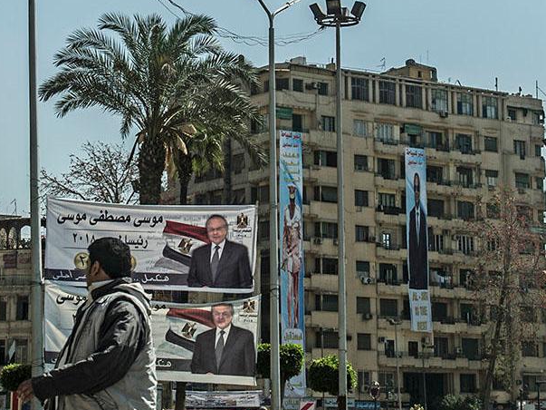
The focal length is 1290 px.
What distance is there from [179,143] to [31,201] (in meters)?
17.3

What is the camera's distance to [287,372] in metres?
39.2

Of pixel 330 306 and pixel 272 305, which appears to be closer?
pixel 272 305

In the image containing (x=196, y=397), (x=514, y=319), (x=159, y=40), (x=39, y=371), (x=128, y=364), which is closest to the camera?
(x=128, y=364)

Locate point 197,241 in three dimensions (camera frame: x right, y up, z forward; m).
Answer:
(-1.41, -0.69, 24.22)

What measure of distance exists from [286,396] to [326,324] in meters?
10.3

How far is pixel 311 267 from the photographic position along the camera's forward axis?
79.2 metres

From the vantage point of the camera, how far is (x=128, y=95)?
123 ft

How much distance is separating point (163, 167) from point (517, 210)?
45515 millimetres

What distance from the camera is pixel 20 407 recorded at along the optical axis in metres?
31.9

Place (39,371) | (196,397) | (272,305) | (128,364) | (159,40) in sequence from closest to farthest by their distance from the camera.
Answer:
(128,364) → (39,371) → (272,305) → (159,40) → (196,397)

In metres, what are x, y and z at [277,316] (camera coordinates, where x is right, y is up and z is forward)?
(0.10, -2.50, 28.95)

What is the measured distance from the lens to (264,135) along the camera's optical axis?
77.4 m

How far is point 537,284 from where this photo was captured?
73.3m

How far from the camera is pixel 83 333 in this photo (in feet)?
22.3

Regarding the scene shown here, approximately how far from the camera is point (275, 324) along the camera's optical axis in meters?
28.8

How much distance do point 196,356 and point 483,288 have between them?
174ft

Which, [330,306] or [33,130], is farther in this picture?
[330,306]

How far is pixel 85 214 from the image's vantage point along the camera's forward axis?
23.9 meters

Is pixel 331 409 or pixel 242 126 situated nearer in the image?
pixel 242 126

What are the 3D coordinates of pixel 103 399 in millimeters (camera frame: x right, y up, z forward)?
(-874, -1003, 6642)

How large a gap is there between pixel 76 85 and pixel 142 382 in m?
30.7

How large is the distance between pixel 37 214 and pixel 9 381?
14.8 meters
